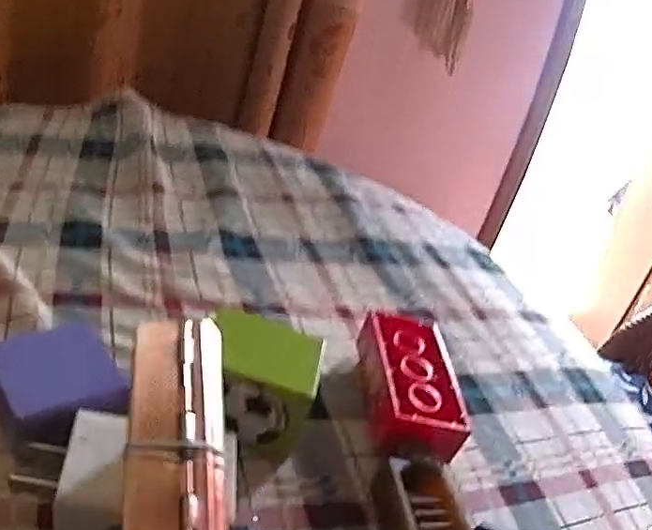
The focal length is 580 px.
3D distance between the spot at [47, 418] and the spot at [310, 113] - 594 mm.
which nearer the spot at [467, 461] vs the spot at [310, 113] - The spot at [467, 461].
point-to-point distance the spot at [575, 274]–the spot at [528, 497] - 1551 mm.
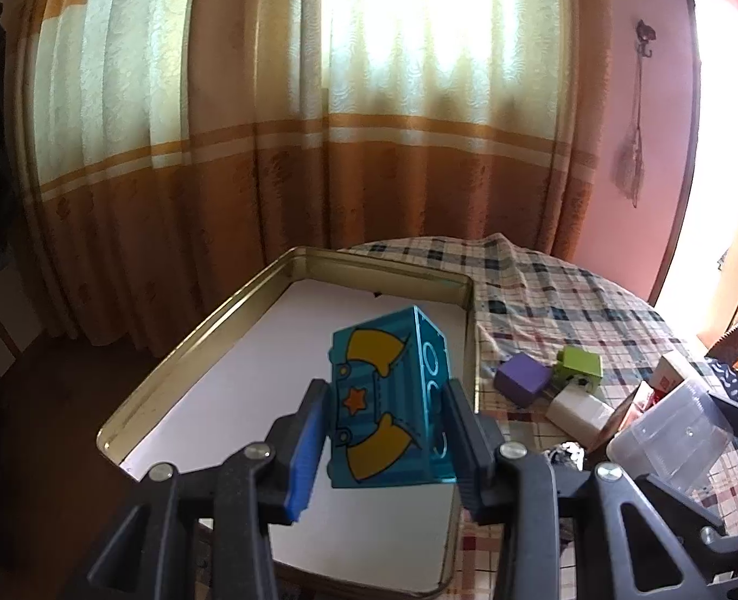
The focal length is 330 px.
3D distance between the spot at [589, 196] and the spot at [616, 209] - 271 mm.
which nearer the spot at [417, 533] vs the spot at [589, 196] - The spot at [417, 533].
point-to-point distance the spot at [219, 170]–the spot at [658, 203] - 1241 mm.
